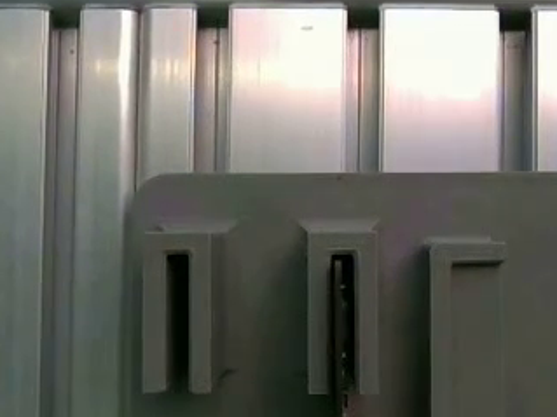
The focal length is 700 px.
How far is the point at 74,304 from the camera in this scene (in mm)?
180

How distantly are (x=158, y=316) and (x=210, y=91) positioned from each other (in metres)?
0.064

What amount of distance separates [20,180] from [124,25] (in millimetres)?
49

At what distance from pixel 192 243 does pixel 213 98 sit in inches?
1.92

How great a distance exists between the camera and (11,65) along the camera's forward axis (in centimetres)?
18.2

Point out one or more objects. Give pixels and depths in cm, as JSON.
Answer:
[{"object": "grey tray", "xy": [529, 208], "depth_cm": 17.2}]

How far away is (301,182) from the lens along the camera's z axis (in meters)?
0.175

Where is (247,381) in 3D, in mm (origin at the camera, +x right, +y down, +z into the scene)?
(-8, 43, 174)

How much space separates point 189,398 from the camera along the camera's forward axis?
174mm

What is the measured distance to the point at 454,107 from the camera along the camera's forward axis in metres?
0.179

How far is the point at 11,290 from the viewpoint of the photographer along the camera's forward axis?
181 mm

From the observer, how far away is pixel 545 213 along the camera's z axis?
17.2 centimetres

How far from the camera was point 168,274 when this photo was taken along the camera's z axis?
151 millimetres

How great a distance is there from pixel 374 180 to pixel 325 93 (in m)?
0.026

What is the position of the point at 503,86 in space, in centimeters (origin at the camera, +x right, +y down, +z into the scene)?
(5.9, -3.2, 17.9)
